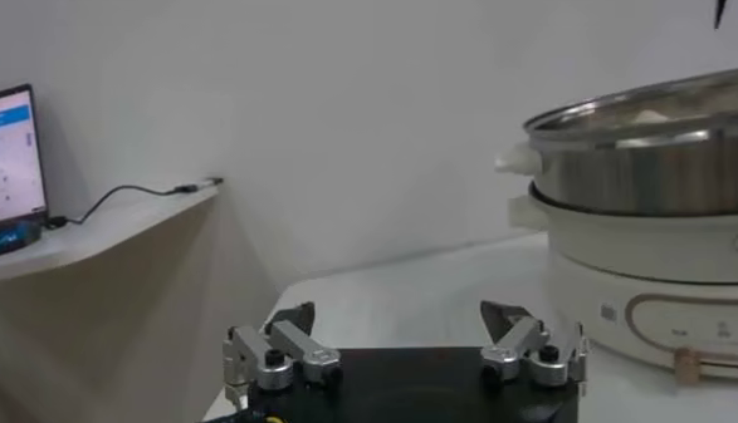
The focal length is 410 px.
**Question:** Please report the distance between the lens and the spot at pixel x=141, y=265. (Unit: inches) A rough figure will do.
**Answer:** 32 in

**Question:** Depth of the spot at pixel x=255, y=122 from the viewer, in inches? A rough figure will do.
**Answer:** 28 in

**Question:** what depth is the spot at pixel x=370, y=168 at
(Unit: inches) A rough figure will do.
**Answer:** 28 in

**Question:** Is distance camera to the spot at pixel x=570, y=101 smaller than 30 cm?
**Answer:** no

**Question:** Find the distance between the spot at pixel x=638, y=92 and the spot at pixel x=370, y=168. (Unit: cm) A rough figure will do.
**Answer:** 40 cm

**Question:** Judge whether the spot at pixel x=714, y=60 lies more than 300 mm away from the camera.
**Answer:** yes

